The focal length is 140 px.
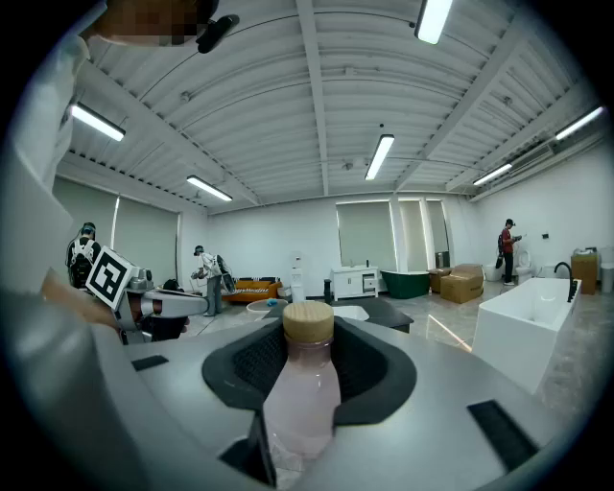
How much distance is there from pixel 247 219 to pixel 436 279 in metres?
5.36

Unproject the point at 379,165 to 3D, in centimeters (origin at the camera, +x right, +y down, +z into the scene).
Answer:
(120.1, -139.4, 214.8)

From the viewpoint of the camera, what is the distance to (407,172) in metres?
2.73

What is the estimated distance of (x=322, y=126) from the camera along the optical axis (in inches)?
60.17

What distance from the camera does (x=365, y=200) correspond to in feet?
12.66

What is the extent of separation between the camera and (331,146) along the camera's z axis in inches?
84.23

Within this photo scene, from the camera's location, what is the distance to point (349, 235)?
3.86m

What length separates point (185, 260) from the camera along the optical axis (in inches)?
130.80

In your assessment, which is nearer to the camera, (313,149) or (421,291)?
(313,149)

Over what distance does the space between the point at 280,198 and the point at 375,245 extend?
2934 millimetres

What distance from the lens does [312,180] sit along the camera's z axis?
10.814 ft

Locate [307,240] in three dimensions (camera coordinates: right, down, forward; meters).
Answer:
(-0.053, -0.171, 3.931)

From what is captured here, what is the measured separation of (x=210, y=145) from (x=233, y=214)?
2707mm

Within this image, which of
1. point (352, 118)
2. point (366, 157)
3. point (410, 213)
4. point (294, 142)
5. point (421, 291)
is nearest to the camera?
point (352, 118)

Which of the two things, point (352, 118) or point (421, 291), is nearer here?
point (352, 118)

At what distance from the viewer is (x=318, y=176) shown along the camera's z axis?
3.12 m

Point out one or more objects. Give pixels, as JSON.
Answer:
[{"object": "pale pink bottle", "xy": [301, 392]}]

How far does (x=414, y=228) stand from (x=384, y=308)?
3900 mm
